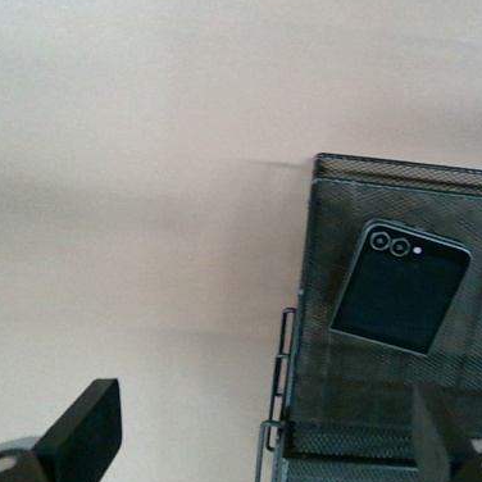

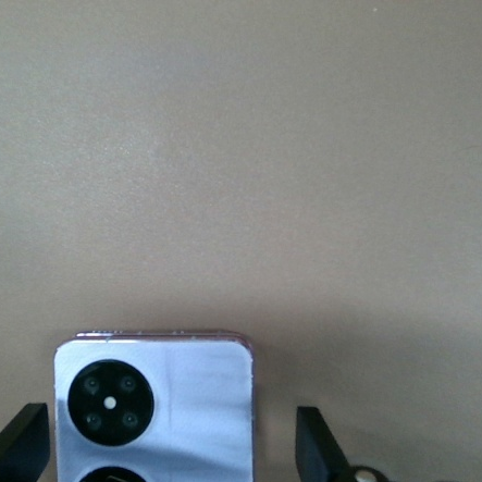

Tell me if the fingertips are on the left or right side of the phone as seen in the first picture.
Left
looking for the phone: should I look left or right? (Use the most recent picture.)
Left
